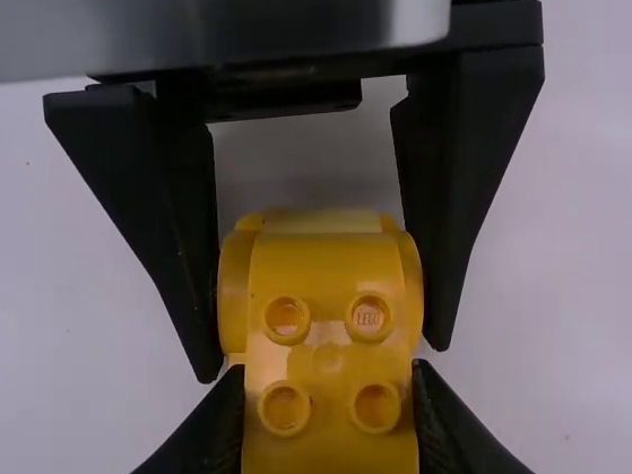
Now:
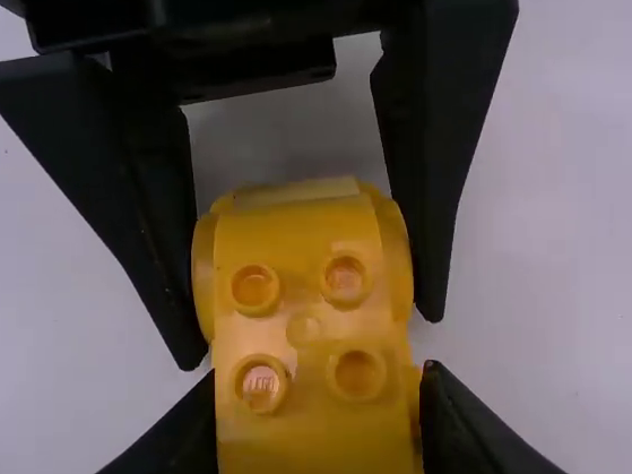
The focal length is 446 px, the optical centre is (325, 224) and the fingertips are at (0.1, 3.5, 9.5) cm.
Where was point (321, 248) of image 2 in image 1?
[349, 286]
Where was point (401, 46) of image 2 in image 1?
[429, 93]
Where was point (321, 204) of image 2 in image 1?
[347, 243]
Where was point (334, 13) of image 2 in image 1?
[371, 66]
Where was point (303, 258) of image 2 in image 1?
[332, 294]
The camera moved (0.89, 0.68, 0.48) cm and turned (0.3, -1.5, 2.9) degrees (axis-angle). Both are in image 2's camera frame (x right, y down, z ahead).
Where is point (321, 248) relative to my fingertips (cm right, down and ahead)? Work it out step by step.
Match in image 1: (349, 286)
Lens distortion: small
Corrected for the turn = (349, 286) rotated by (-0.3, 1.5, -2.9) degrees = (364, 287)
Shift in x = 364 - 321 = 43 px
Pixels from centre = 364 - 325 = 39 px
Depth = (focal length × move right - pixels from centre × move ahead) / shift = (446 × 0.89 - 39 × 0.48) / 43 = (396.94 - 18.72) / 43 = 378.22 / 43 = 8.8 cm
Right of the camera = (x - centre x) × depth / focal length = (321 - 325) × 8.8 / 446 = -0.1 cm
Down from the camera = (y - centre y) × depth / focal length = (248 - 224) × 8.8 / 446 = 0.5 cm
From the fingertips = (right, down, depth) - fingertips = (-0.1, 0.5, 8.8) - (0.1, 3.5, 9.5) = (-0.2, -3.0, -0.7) cm
Between the fingers? no
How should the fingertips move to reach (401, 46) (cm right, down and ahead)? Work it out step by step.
Match in image 1: (429, 93)
Lens distortion: small
Corrected for the turn = (429, 93) rotated by (-0.3, 1.5, -2.9) degrees = (434, 89)
Shift in y = 89 - 46 = 43 px
Pixels from centre = 89 - 224 = -135 px
Depth = (focal length × move down - pixels from centre × move ahead) / shift = (446 × 0.68 - (-135) × 0.48) / 43 = (303.28 - (-64.8)) / 43 = 368.08 / 43 = 8.6 cm
Right of the camera = (x - centre x) × depth / focal length = (401 - 325) × 8.6 / 446 = 1.5 cm
Down from the camera = (y - centre y) × depth / focal length = (46 - 224) × 8.6 / 446 = -3.4 cm
From the fingertips = (right, down, depth) - fingertips = (1.5, -3.4, 8.6) - (0.1, 3.5, 9.5) = (1.4, -6.9, -0.9) cm
Between the fingers? no
